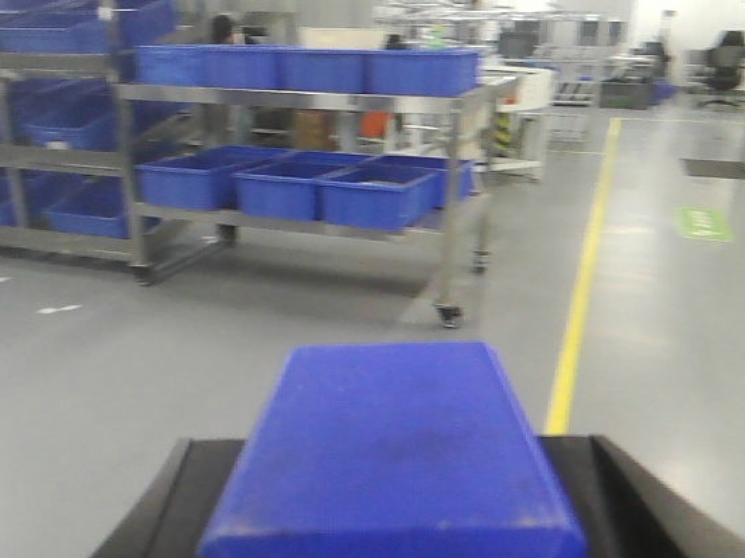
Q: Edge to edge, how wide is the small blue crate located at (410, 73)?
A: 0.14 m.
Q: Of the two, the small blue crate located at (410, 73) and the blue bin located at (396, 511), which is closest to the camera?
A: The blue bin.
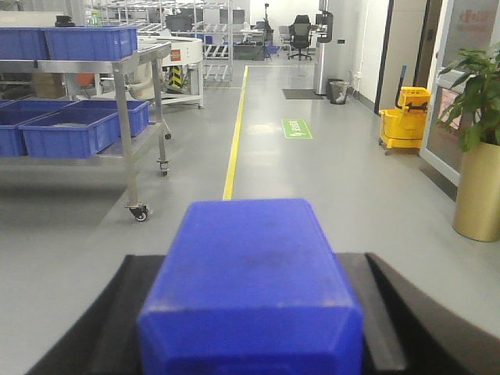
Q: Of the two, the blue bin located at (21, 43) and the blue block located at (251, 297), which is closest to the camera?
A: The blue block.
